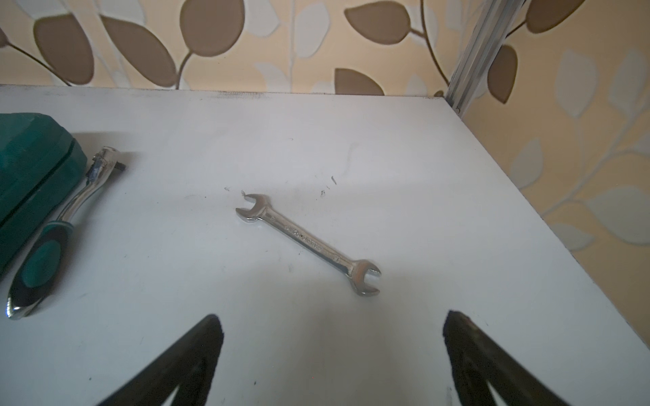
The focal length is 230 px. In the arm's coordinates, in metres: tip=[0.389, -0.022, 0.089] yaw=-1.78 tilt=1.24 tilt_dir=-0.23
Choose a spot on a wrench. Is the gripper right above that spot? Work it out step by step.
Wrench: at (355, 268)
Going straight down, the gripper lands at: (319, 369)
Gap right in the picture ≈ 0.027 m
Gap up in the picture ≈ 0.064 m
Picture right, in the arm's axes = (cos(yaw), sin(yaw)) = (cos(-1.78), sin(-1.78)) = (-0.208, -0.978)
Picture up, in the arm's axes = (-sin(yaw), cos(yaw)) = (0.978, -0.208)
Move = gap right × picture right + gap up × picture up = 0.027 × (-0.208, -0.978) + 0.064 × (0.978, -0.208) = (0.057, -0.040) m
Goal = tip + move = (0.389, -0.022) + (0.057, -0.040) = (0.446, -0.062) m
Length of the move = √(0.057² + (-0.040)²) = 0.070 m
Lined up (within 0.02 m)? 0.070 ≥ 0.02, so no
